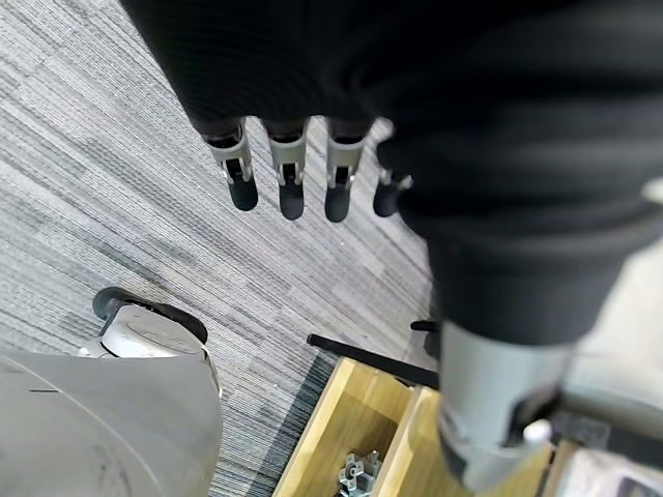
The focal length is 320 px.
The range from the camera to the point at (343, 358) is 628 mm.
The range from the camera to the point at (119, 200) is 512 mm.
The range from the camera to the point at (375, 112) is 62 mm.
